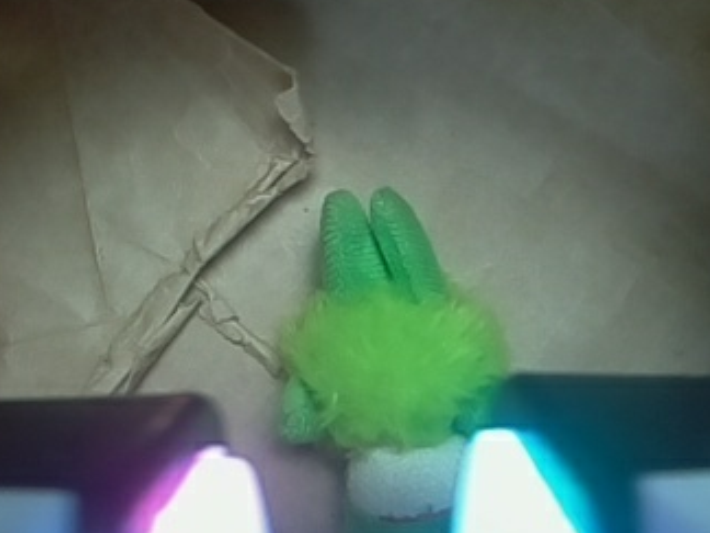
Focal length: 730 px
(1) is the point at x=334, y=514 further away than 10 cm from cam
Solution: Yes
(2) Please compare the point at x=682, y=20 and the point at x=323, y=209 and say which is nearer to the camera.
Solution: The point at x=682, y=20, by the look of it.
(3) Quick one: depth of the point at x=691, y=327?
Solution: Looks like 17.0 cm.
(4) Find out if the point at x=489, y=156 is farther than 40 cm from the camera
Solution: No
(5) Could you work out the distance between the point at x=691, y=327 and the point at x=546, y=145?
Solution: Estimated: 5.3 cm.
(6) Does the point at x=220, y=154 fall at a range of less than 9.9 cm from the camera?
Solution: No
